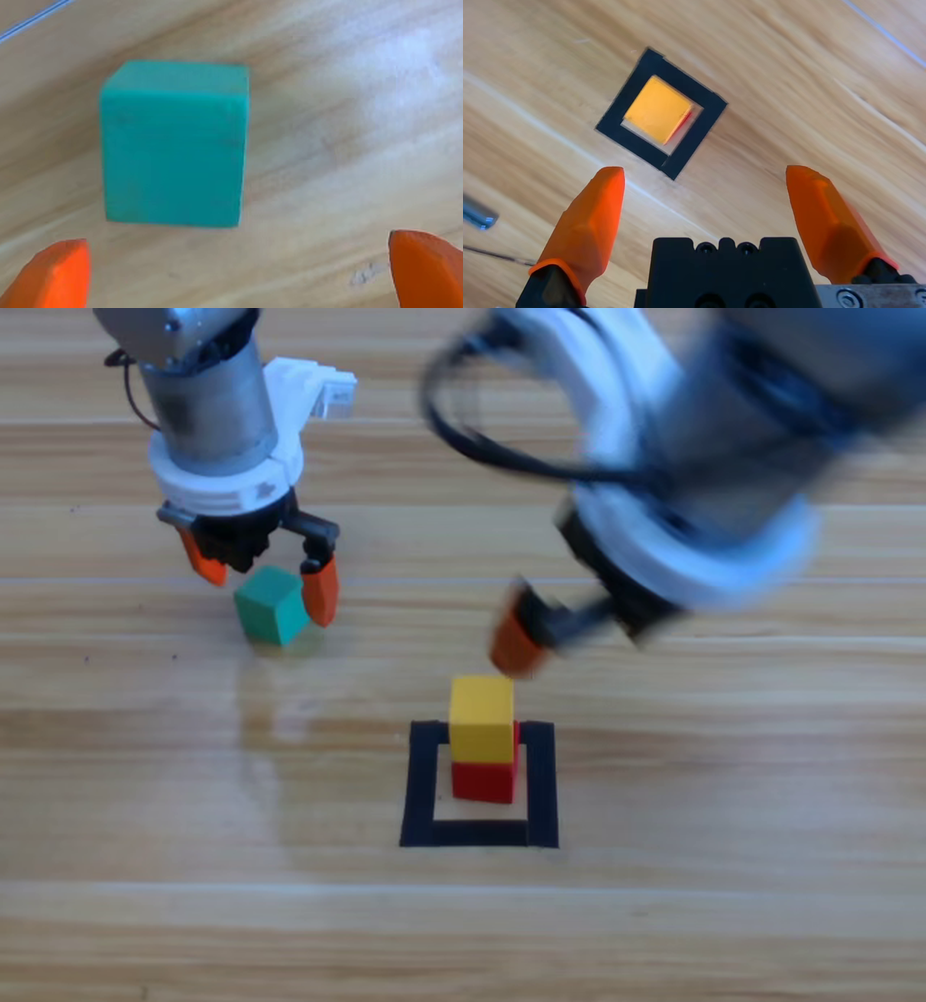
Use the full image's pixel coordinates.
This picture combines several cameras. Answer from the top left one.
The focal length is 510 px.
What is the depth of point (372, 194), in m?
0.187
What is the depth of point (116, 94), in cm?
13.4
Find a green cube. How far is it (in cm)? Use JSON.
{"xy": [175, 143], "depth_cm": 13.9}
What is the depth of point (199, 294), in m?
0.215
